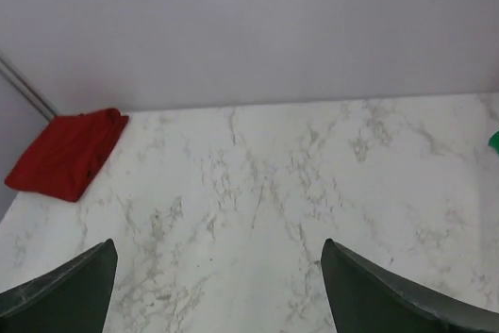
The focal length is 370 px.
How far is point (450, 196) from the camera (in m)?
0.501
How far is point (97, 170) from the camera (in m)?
0.781
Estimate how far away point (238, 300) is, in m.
0.526
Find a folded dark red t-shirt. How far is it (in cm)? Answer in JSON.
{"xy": [68, 153], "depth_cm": 77.4}
